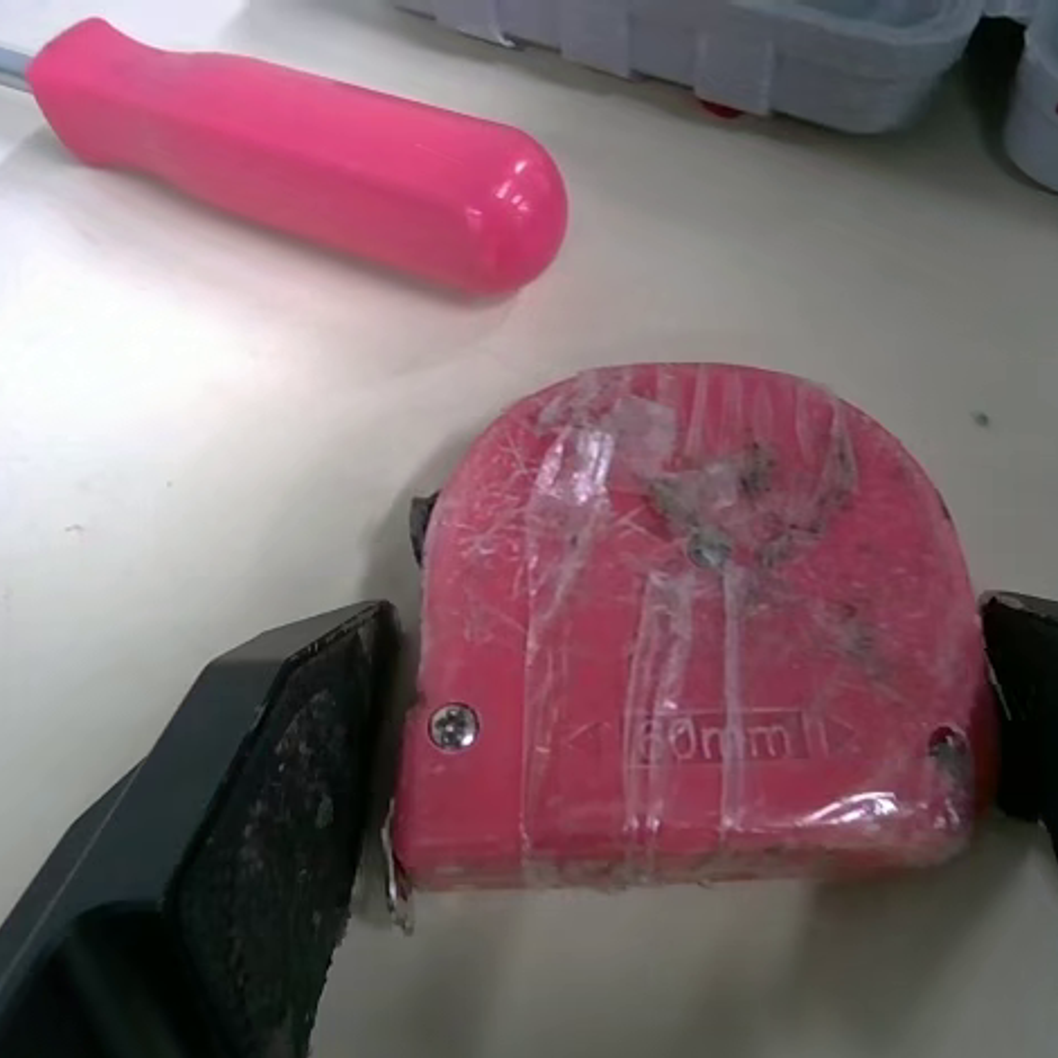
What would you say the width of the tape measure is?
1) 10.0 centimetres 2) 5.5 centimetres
2
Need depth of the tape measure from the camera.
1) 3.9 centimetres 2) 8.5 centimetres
2
